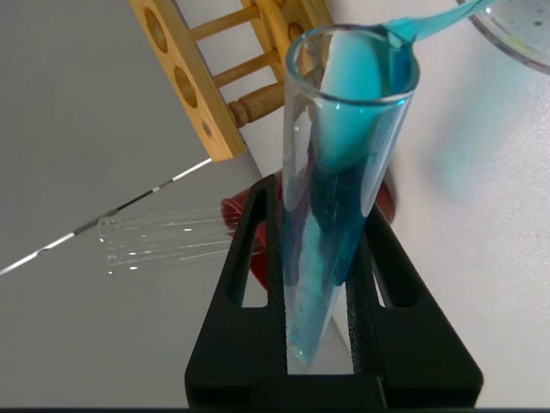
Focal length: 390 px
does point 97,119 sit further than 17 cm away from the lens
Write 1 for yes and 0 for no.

1

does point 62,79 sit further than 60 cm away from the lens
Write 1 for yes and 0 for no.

0

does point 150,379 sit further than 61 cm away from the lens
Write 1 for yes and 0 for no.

0

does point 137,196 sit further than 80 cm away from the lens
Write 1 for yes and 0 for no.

0

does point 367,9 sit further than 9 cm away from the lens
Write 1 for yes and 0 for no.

1

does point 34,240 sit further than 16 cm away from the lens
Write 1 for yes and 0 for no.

1

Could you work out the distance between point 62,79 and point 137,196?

12.8 cm

